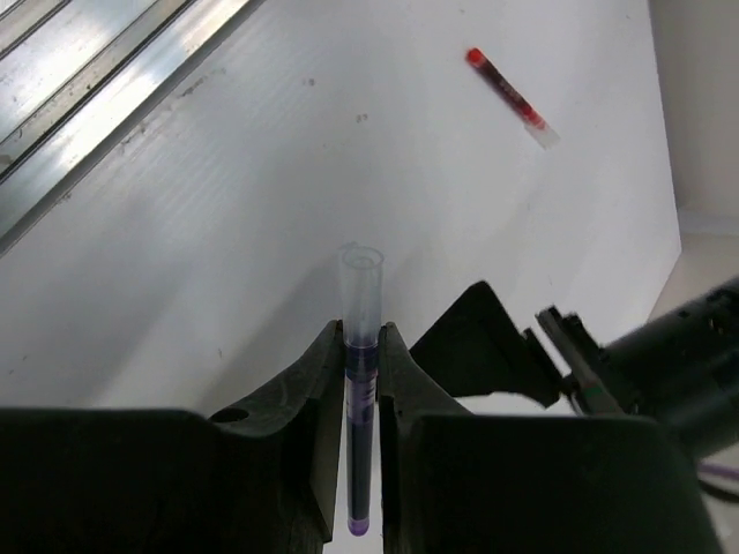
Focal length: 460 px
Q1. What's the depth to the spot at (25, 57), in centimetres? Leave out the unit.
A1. 17

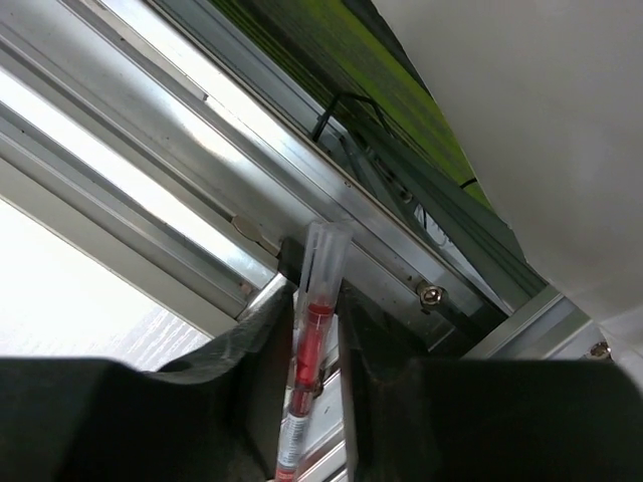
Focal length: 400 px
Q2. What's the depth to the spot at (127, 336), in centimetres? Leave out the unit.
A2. 13

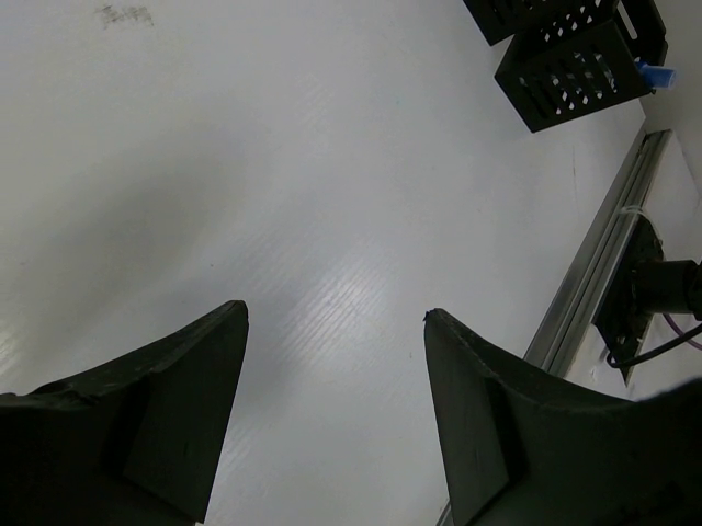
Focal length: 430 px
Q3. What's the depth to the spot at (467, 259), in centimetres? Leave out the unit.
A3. 37

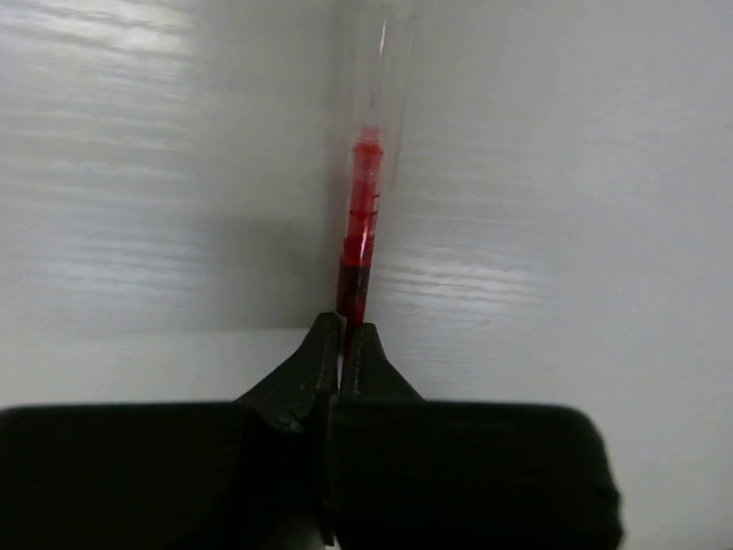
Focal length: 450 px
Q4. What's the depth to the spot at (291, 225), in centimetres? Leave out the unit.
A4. 14

